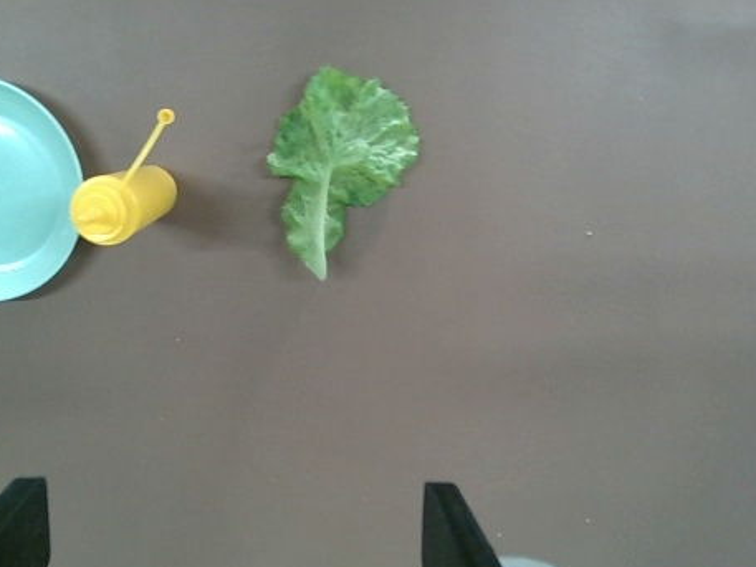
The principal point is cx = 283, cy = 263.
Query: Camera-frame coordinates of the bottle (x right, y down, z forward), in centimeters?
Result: -10.6, -4.2, 43.1
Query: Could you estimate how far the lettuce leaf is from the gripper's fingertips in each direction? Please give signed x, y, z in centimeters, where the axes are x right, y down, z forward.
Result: 5.9, -14.6, 37.3
